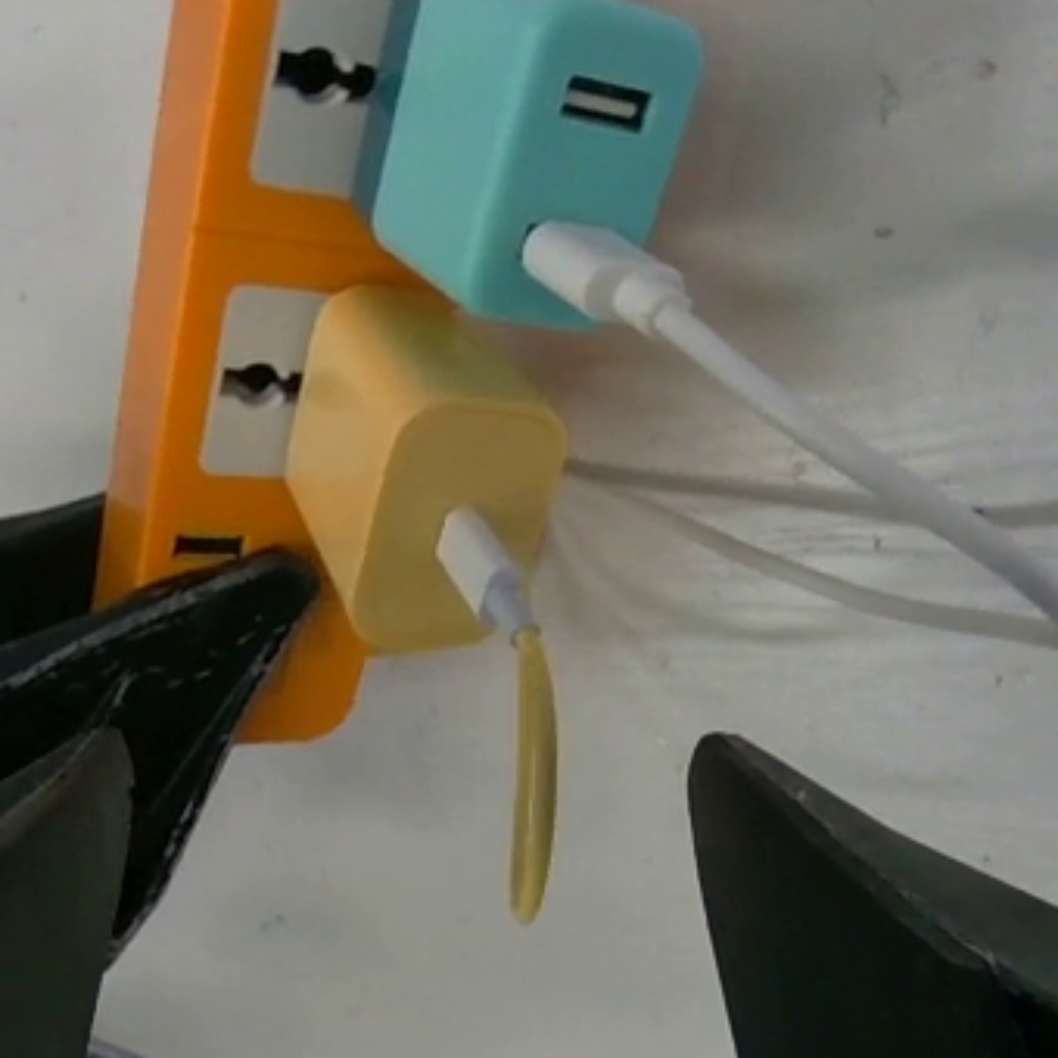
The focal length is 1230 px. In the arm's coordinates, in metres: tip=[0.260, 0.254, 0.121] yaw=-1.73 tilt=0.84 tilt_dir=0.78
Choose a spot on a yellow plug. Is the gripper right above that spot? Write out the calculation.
Yellow plug: pixel (418, 427)
Going straight down, the gripper lands at: (813, 537)
Offset right in the picture ≈ -0.023 m
Offset up in the picture ≈ 0.033 m
Picture right, in the arm's axes = (cos(yaw), sin(yaw)) = (cos(-1.73), sin(-1.73)) = (-0.159, -0.987)
Picture up, in the arm's axes = (-sin(yaw), cos(yaw)) = (0.987, -0.159)
Move = offset right × picture right + offset up × picture up = -0.023 × (-0.159, -0.987) + 0.033 × (0.987, -0.159) = (0.036, 0.017) m
New position = tip + move = (0.260, 0.254) + (0.036, 0.017) = (0.296, 0.271) m
Distance to move = √(0.036² + 0.017²) = 0.040 m
Lined up (within 0.02 m)? 0.040 ≥ 0.02, so no
